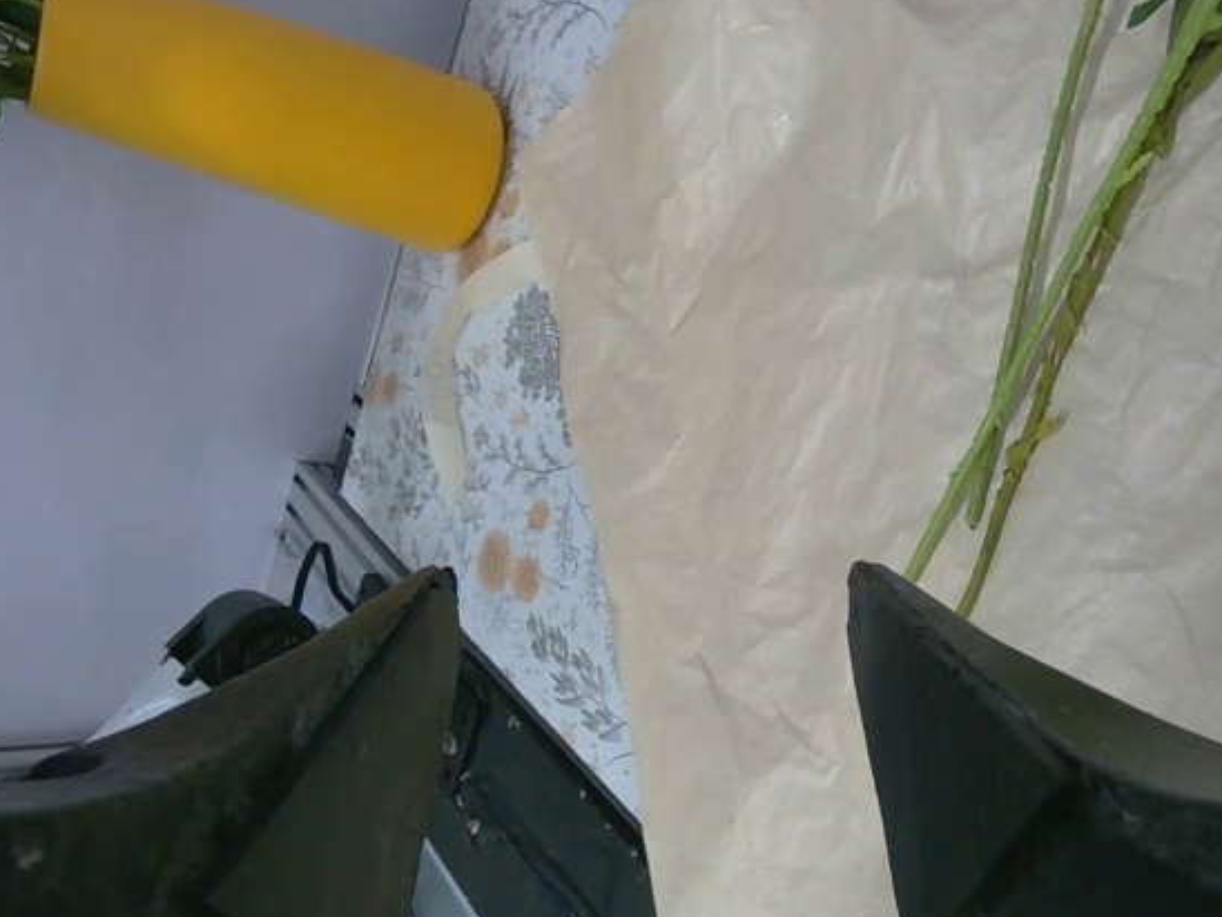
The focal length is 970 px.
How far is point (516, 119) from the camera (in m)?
0.663
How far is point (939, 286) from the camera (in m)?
0.380
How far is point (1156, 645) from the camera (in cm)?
30.4
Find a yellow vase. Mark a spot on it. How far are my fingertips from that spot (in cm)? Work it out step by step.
Where the fingertips would meet: pixel (653, 578), depth ≈ 14.9 cm
Yellow vase: pixel (199, 81), depth ≈ 54.9 cm
Ahead = object depth − fingertip depth = 54.9 − 14.9 = 40.0 cm
Right of the fingertips ≈ -26.2 cm
Down from the fingertips ≈ -23.5 cm
Straight-line distance = √(ahead² + right² + down²) = √(40.0² + (-26.2)² + (-23.5)²) = 53.3 cm
